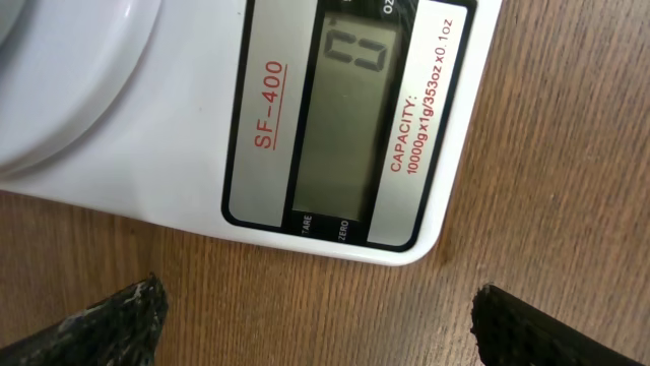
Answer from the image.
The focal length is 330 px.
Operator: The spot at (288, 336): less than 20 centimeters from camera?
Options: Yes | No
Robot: Yes
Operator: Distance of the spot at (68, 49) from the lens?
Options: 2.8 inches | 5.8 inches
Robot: 2.8 inches
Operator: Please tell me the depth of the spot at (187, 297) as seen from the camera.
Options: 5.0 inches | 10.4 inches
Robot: 5.0 inches
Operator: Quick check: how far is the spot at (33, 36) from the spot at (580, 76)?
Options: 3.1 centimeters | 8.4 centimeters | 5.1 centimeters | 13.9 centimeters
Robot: 13.9 centimeters
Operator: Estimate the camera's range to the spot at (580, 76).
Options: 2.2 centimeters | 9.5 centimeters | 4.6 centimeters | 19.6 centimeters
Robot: 9.5 centimeters
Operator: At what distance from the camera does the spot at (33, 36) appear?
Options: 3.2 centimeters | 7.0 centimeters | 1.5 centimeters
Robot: 7.0 centimeters
